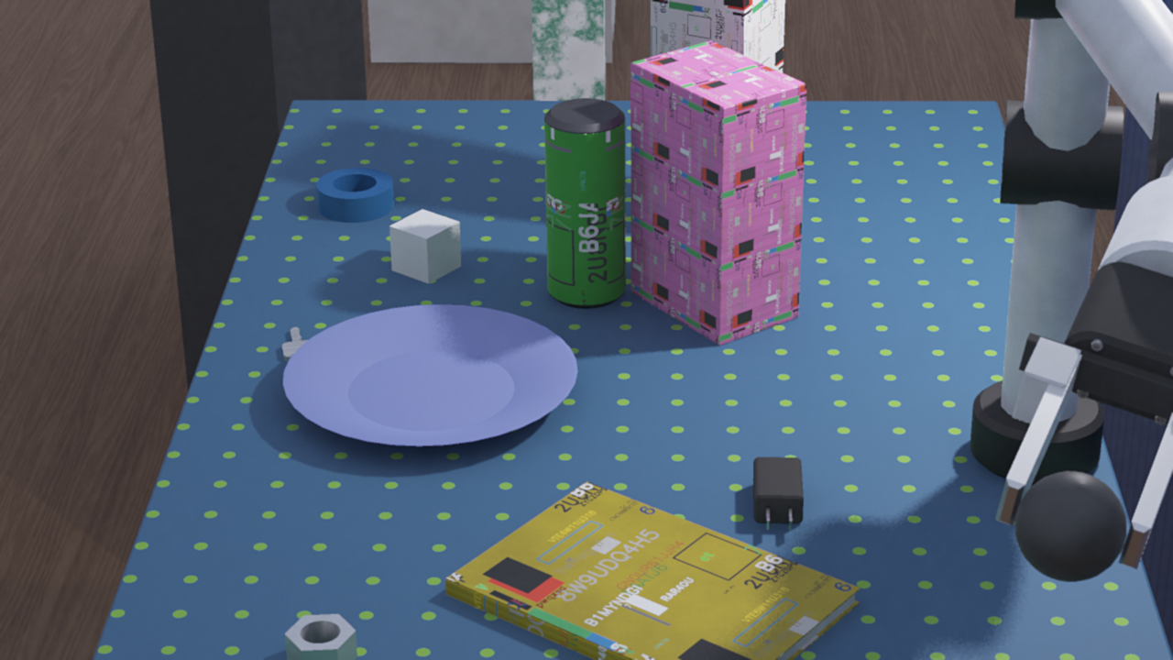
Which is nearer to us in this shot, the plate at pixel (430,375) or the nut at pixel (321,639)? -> nut
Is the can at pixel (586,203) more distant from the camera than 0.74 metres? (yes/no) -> Yes
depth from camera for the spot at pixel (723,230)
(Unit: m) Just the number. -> 1.55
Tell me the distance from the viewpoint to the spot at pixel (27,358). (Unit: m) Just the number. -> 3.55
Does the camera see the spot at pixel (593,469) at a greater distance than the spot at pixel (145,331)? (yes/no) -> No
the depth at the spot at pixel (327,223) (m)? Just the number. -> 1.76
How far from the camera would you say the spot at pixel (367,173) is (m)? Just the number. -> 1.79
